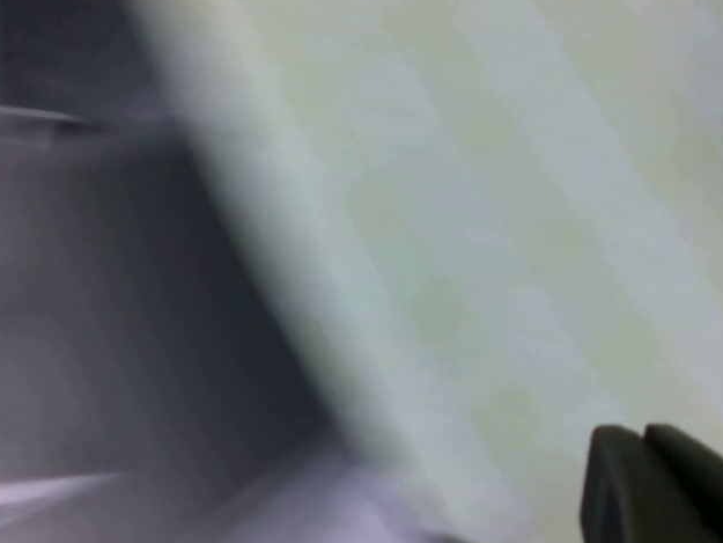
From the viewpoint of this shot, is the surface at <718, 272> under 500 mm away?
a) Yes
b) No
Answer: a
How far into the scene is the surface at <20, 456>, counting from the camera?
a) 123 mm
b) 262 mm
Answer: b
From the camera, how far is the surface at <117, 374>?
a) 530 mm
b) 254 mm
c) 122 mm
Answer: b
